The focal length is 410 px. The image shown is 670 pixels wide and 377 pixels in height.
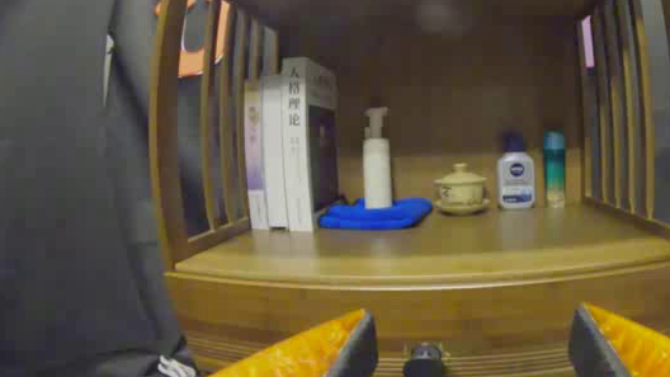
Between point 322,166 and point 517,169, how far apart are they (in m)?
0.33

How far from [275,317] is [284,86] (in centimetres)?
37.7

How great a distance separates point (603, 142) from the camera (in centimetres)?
53.8

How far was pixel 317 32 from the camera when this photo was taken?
731 mm

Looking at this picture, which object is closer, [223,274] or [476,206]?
[223,274]

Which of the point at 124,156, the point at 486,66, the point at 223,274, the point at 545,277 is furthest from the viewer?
the point at 124,156

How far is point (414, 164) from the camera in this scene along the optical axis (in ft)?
2.42

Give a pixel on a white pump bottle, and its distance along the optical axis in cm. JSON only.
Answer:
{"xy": [376, 160], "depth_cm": 69.5}

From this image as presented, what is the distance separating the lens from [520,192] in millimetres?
644

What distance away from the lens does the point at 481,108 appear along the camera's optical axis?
699 millimetres

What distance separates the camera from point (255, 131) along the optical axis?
0.62m

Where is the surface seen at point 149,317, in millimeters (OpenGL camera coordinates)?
(-704, -517, -1268)

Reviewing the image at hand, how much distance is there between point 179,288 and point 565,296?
39.8 centimetres

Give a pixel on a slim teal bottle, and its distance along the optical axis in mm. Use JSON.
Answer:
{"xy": [552, 169], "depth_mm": 640}

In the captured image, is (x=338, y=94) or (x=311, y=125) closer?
(x=311, y=125)

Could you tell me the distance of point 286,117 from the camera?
0.60 meters

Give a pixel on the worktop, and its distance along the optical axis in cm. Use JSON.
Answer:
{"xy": [462, 249], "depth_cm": 44.4}

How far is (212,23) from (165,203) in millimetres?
285

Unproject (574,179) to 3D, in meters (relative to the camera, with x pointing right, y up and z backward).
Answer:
(0.430, 0.013, -0.652)

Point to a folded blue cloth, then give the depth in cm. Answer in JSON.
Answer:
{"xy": [371, 218], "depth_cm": 60.5}

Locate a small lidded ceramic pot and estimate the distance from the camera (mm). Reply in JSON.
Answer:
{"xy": [461, 189], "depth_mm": 637}

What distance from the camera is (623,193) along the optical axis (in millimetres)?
469
